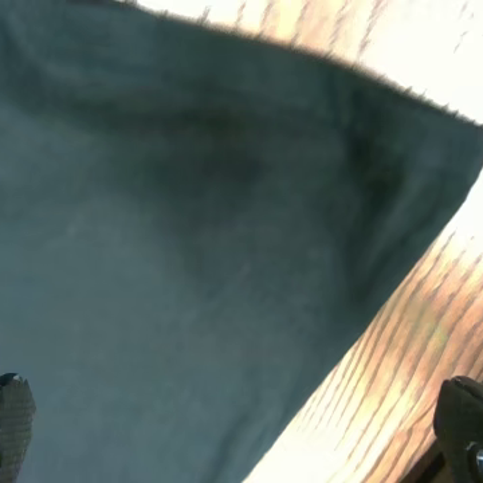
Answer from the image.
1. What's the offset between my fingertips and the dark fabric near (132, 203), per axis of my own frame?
Left by 1.6 inches; up by 0.5 inches; forward by 3.5 inches.
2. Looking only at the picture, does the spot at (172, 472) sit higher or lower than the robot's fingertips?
Lower.
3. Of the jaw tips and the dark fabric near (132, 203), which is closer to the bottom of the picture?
The jaw tips.
